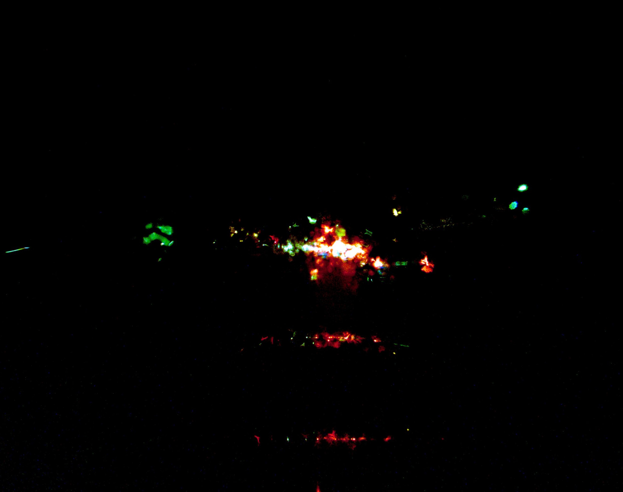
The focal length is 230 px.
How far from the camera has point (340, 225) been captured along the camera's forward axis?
73.2 metres

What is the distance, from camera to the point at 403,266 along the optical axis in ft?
22.2

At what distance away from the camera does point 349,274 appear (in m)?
11.8

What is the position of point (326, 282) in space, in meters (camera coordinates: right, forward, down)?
(0.41, 9.41, 1.50)

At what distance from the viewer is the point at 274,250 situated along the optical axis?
4297 centimetres

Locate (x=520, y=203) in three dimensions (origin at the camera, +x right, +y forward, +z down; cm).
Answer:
(1174, 1341, -236)

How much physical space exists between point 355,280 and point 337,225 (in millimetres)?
64010

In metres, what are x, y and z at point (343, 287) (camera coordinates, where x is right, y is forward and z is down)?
(1.01, 8.50, 1.53)

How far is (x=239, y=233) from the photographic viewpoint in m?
71.6

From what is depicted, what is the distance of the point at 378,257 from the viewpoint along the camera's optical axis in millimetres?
6847

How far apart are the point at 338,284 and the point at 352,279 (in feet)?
5.87

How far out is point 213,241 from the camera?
51.8 meters

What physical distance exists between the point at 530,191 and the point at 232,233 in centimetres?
6428

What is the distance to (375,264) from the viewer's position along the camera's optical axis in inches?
272

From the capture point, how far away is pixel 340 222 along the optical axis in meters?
73.1
